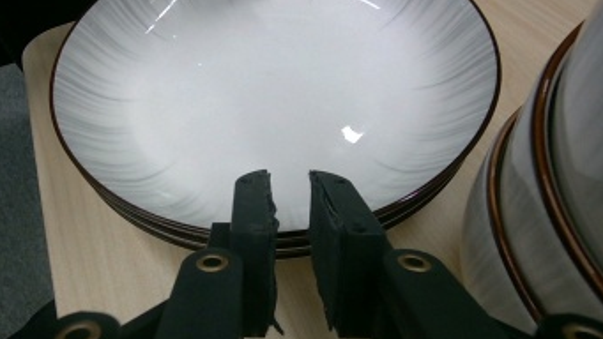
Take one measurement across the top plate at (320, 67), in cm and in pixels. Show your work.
True size ~ 16.8 cm
Edge pixels: (52, 97), (496, 97)
Apparent size = 496 - 52 = 444 px
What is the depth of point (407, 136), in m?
0.163
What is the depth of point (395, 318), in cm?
6.4
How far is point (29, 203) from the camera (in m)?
0.931
